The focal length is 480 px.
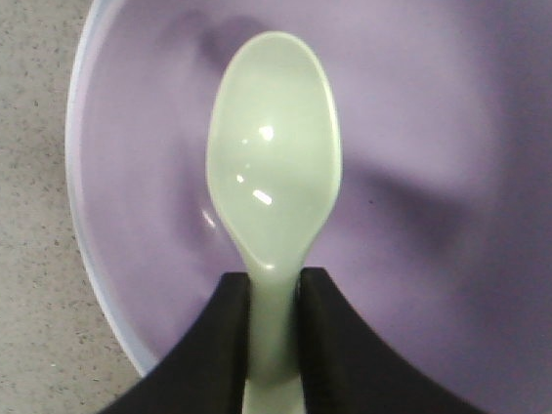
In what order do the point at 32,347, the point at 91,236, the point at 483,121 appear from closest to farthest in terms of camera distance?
the point at 483,121, the point at 91,236, the point at 32,347

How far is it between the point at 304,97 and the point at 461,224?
60mm

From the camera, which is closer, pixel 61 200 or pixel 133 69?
pixel 133 69

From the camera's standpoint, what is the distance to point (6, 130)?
0.227 m

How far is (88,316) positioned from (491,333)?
176mm

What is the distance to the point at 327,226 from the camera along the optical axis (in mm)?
163

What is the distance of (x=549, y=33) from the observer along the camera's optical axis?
10.6 centimetres

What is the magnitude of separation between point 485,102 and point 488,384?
7.6 centimetres

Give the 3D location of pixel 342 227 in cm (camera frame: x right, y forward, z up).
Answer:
(2.2, 16.2, -0.7)

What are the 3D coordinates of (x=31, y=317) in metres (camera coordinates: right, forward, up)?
(-0.123, 0.247, -0.055)

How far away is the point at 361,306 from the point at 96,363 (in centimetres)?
14.5

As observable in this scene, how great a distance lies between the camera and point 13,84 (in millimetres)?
219

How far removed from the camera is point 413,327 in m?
0.157

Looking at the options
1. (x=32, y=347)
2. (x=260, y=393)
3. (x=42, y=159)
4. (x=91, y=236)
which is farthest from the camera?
(x=32, y=347)

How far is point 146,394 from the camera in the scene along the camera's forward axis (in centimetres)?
7.0

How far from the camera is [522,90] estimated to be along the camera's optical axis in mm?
126

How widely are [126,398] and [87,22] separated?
0.436 feet

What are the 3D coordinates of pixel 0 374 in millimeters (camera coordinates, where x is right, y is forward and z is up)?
(-148, 266, -90)

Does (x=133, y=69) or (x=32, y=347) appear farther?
(x=32, y=347)

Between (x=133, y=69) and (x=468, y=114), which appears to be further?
(x=133, y=69)

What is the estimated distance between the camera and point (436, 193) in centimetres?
14.9

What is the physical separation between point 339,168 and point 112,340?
15.7cm

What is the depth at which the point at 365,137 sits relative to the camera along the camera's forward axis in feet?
0.506
